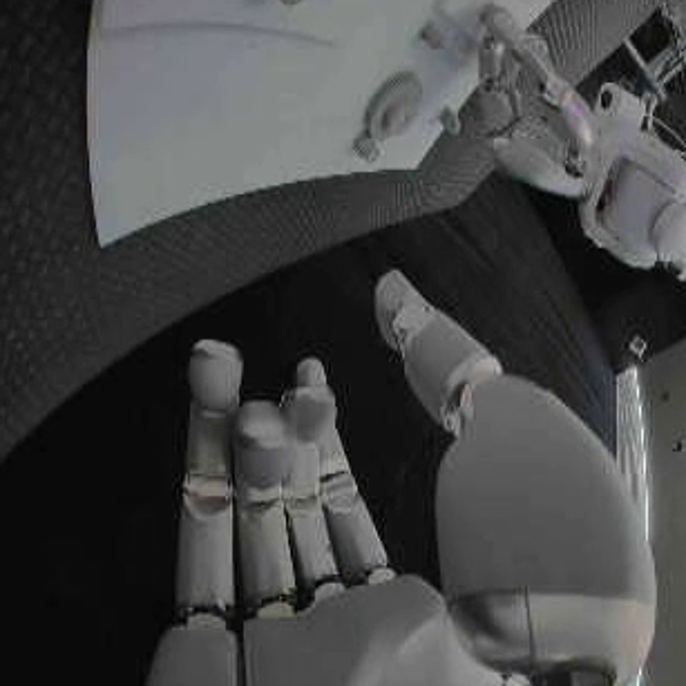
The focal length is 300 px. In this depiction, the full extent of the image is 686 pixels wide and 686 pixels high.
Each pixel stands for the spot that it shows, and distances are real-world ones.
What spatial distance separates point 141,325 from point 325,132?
0.206m

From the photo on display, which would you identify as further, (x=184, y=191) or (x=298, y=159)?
(x=298, y=159)

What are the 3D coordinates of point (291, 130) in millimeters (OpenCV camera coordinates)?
(-43, -130, 214)

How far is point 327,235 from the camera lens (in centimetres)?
41.0

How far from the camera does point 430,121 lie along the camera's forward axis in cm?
32.8

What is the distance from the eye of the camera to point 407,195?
1.611 ft

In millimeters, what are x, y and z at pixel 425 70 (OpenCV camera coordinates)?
(68, -212, 241)

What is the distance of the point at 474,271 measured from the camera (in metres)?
1.500

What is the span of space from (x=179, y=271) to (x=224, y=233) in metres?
0.046

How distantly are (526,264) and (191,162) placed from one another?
240.8 cm

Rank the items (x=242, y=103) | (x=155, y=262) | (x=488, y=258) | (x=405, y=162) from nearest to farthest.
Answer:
(x=242, y=103)
(x=155, y=262)
(x=405, y=162)
(x=488, y=258)

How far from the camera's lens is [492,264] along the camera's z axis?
1.663 meters

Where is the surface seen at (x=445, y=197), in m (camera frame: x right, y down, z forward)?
(0.227, -0.277, 0.647)

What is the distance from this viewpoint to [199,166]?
7.08 inches

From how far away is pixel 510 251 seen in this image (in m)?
1.919

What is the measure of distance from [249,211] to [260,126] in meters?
0.077

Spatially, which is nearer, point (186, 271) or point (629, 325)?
point (186, 271)

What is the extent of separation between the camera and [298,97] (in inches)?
7.48

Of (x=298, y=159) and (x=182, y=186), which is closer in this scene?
(x=182, y=186)

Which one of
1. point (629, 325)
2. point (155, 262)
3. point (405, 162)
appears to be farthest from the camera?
point (629, 325)

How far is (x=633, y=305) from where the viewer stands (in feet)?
7.893

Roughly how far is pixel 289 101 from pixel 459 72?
205 mm

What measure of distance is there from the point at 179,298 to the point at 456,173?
0.536 metres
